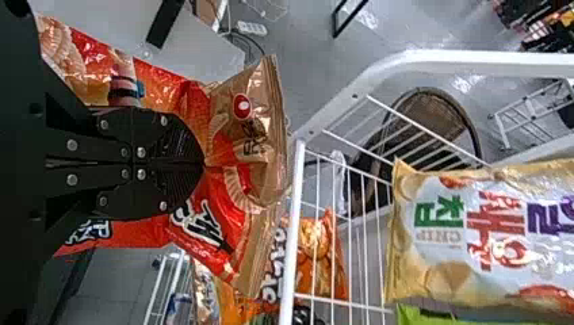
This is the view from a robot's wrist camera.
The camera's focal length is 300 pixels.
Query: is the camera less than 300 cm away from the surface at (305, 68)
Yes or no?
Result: yes
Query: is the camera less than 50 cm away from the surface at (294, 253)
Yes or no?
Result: yes
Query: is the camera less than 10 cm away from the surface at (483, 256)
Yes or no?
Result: no
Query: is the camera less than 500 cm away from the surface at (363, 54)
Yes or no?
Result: yes
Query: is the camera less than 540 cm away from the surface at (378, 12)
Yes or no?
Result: yes
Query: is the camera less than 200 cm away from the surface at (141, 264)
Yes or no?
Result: yes
